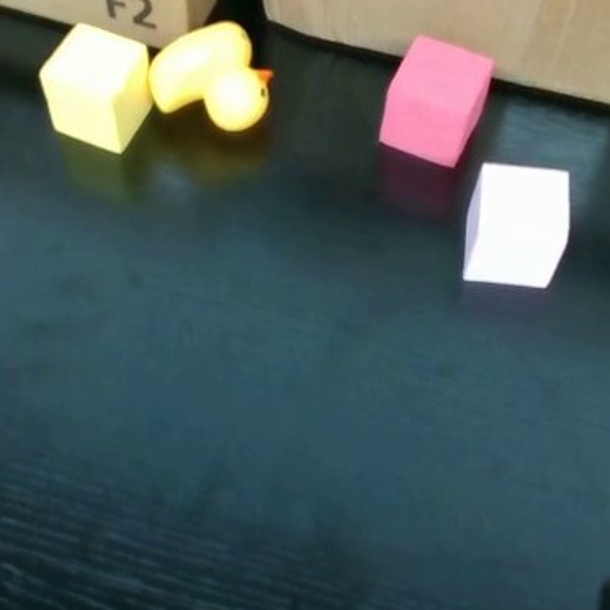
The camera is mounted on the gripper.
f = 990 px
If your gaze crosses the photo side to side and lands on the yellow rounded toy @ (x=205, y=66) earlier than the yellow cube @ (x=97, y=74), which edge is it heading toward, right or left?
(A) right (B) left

(B) left

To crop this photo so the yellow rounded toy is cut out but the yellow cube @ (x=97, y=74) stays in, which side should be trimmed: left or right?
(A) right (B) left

(A) right

